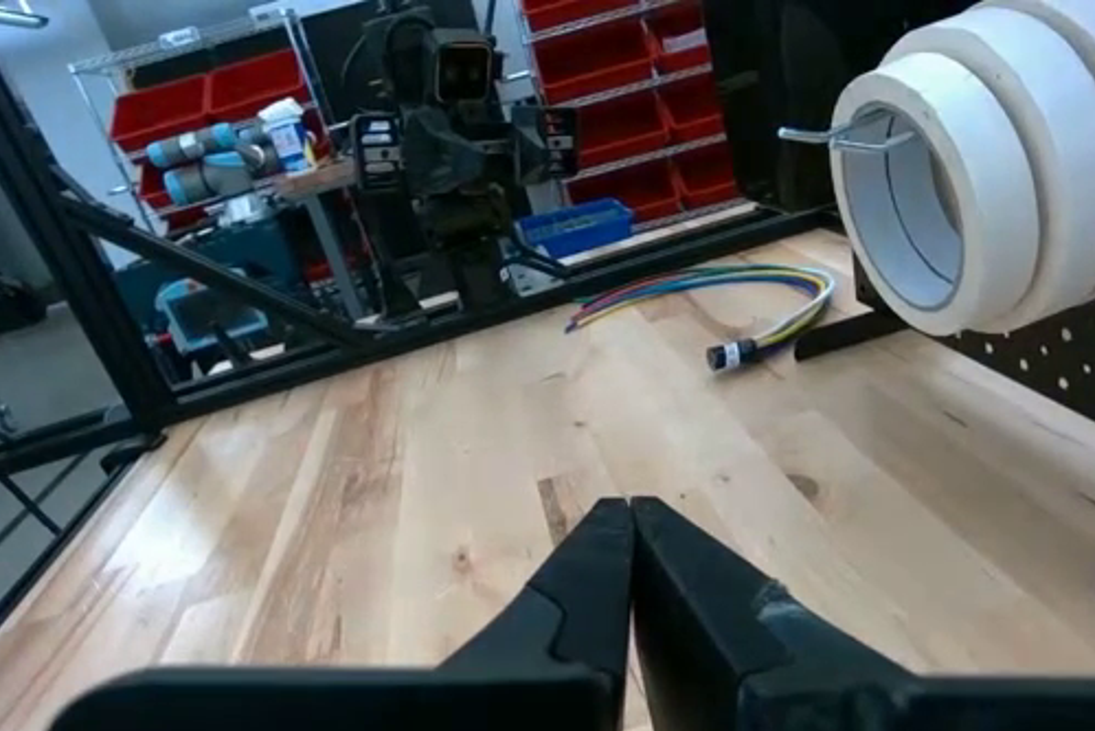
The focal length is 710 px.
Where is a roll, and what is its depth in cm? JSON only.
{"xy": [968, 227], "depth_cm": 22.4}
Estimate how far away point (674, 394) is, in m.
0.500
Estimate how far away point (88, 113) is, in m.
4.378
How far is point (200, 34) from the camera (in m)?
4.271
